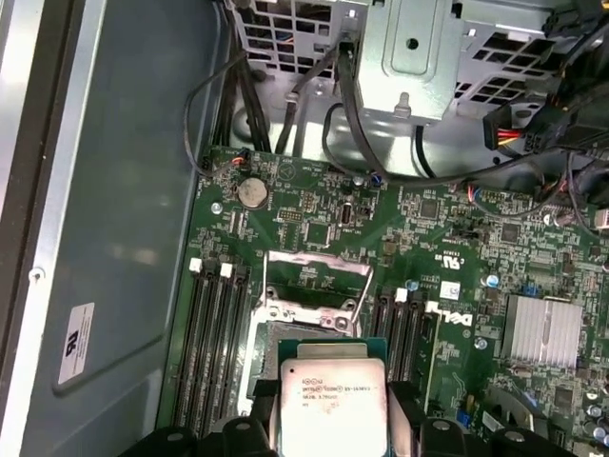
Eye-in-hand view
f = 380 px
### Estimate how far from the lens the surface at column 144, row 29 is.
Around 158 mm.

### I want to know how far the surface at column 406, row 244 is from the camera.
Around 261 mm.

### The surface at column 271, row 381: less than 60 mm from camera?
No.

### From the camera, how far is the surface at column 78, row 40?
Around 116 mm.

